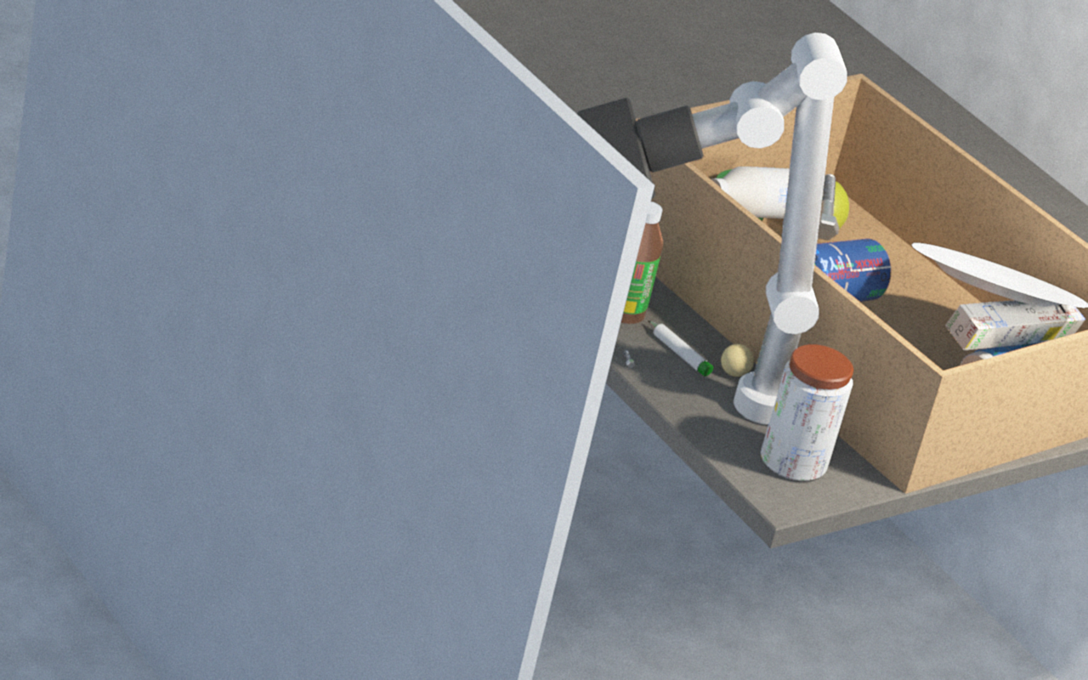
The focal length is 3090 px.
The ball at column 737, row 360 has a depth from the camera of 12 feet.
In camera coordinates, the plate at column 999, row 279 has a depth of 13 feet.
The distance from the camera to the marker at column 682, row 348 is 12 feet.
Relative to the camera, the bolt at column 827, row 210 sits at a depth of 13 feet.
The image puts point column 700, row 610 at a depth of 15 feet.
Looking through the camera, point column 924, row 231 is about 13 feet away.
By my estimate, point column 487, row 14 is 15 feet from the camera.
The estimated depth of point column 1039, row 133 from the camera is 14 feet.
